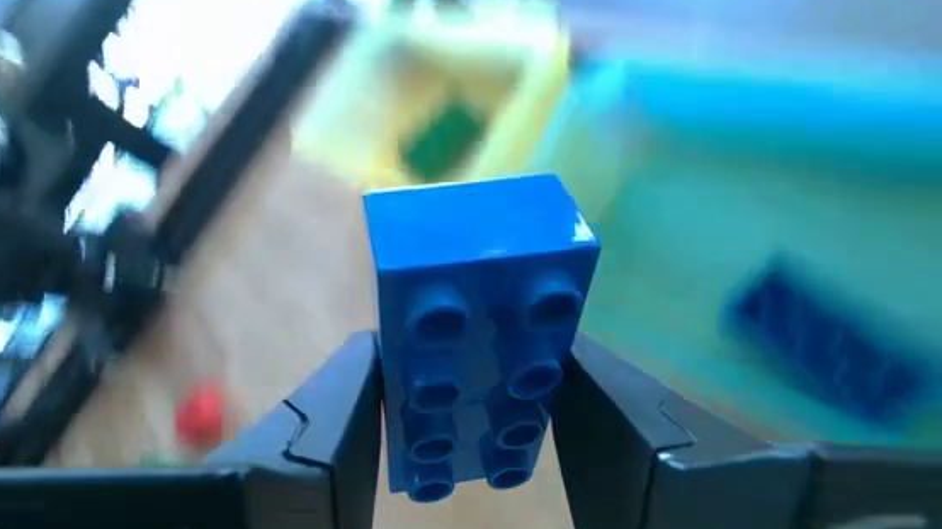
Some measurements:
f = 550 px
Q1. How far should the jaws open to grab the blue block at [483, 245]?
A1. 2.9 cm

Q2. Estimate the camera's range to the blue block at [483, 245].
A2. 7.3 cm

